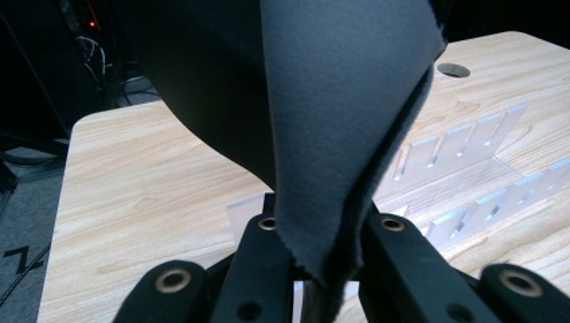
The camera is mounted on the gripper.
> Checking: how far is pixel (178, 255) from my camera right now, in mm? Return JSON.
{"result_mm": 293}
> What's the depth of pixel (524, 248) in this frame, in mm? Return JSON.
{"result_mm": 282}
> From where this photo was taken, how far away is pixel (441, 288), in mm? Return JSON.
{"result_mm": 56}
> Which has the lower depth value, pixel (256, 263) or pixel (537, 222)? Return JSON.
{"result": "pixel (256, 263)"}
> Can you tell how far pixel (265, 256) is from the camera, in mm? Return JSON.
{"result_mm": 66}
